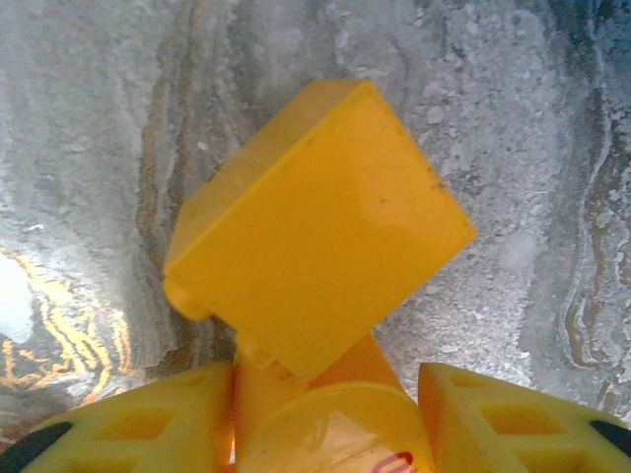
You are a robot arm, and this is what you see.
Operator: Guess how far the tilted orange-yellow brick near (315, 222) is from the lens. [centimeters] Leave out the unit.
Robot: 6
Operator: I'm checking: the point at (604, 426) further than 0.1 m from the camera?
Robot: No.
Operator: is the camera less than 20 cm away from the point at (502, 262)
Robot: Yes.
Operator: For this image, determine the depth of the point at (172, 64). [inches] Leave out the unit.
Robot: 3
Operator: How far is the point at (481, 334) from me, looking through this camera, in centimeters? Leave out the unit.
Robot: 12
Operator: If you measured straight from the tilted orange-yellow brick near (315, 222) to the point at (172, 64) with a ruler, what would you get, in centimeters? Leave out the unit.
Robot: 4
